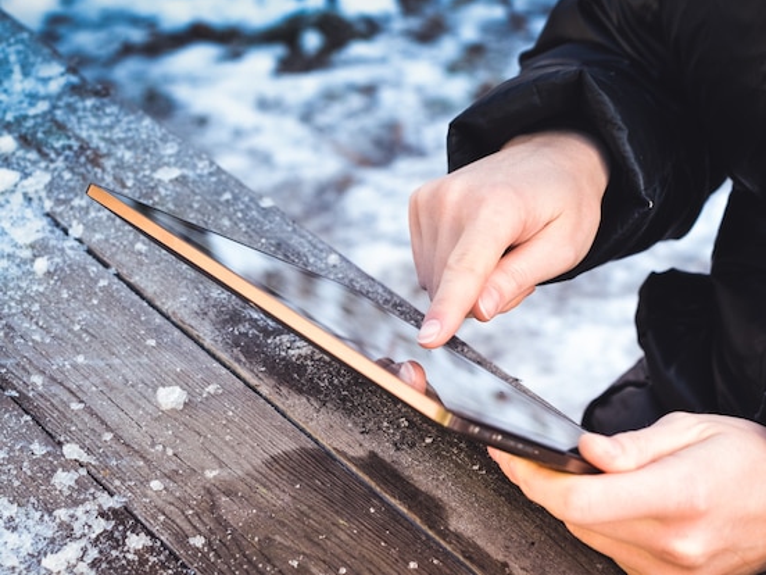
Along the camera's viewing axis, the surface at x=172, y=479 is 67.7 cm out.
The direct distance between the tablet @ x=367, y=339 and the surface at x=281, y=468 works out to 10.1 cm.
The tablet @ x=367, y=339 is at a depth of 62.4 cm.
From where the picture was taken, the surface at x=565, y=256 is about 76.7 cm away.
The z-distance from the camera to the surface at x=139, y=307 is 78.7 cm.
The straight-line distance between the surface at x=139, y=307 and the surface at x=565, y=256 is 24.2 cm.
